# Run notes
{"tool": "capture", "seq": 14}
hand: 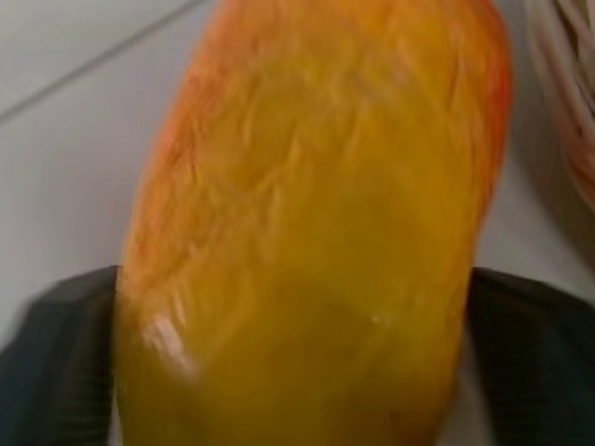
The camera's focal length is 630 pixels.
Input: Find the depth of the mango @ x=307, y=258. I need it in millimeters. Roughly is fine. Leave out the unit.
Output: 70
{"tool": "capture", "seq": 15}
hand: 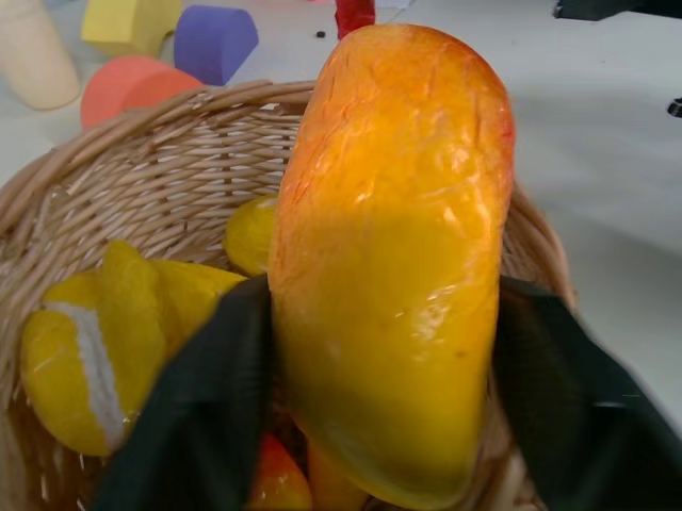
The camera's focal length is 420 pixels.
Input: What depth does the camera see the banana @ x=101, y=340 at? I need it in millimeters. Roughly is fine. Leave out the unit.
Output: 150
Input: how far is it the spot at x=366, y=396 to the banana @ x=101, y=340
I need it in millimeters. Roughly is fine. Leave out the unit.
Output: 122
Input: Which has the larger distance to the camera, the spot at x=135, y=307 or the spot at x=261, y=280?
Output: spot at x=135, y=307
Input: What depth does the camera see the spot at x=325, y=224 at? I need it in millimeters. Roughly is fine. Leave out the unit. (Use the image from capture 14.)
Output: 70
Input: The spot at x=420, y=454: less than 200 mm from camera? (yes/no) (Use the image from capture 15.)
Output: Yes
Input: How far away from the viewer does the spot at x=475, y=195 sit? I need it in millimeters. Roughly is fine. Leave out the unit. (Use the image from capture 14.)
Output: 80
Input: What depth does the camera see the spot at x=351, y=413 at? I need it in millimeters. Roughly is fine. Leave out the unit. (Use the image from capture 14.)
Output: 69
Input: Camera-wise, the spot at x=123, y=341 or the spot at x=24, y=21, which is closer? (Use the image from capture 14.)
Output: spot at x=123, y=341
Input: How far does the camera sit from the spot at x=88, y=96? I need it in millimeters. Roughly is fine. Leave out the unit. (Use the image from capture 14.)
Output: 150
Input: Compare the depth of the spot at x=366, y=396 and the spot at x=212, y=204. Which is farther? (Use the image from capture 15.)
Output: spot at x=212, y=204
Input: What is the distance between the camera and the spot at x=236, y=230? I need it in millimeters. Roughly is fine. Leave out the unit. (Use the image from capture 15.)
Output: 212
